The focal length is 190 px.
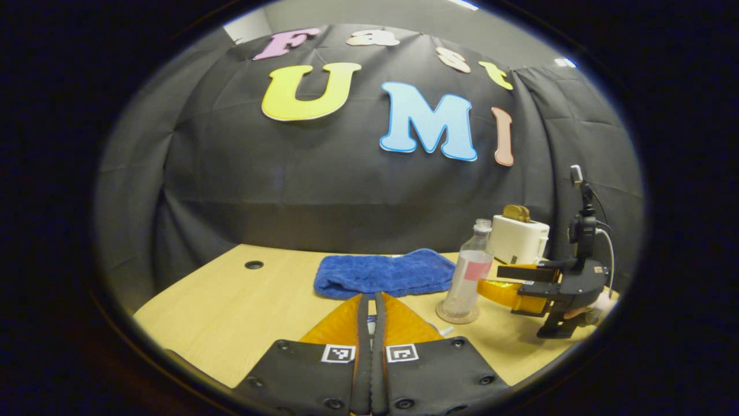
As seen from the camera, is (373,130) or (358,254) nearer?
(373,130)

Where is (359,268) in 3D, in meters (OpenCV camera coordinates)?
(-0.026, 0.162, 0.451)

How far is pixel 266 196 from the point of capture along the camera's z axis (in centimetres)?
55.2

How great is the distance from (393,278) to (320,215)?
334 millimetres

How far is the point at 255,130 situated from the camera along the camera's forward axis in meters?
0.482

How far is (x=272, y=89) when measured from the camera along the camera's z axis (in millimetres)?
457

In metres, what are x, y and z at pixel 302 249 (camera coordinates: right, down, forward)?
(-0.240, 0.150, 0.622)

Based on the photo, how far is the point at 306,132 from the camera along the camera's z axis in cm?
53.6

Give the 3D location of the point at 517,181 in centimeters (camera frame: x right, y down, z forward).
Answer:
(67.8, -16.3, 63.9)

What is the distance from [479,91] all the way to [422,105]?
0.366 meters

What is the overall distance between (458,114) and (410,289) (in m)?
0.730

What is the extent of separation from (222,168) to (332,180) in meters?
0.413

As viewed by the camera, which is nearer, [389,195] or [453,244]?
[389,195]

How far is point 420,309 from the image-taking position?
1.081 ft

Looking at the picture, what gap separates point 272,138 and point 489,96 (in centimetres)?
97.2

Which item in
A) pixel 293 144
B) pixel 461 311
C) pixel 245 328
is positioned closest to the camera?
pixel 245 328

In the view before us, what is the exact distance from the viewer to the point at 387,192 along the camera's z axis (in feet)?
1.996

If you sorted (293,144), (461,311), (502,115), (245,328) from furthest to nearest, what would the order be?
1. (502,115)
2. (293,144)
3. (461,311)
4. (245,328)

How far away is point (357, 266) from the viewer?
47.0cm

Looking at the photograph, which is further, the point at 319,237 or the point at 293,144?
the point at 319,237

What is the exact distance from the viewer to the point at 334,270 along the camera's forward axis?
16.93 inches

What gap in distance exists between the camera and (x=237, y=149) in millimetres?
479

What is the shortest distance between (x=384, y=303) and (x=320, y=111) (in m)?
0.628
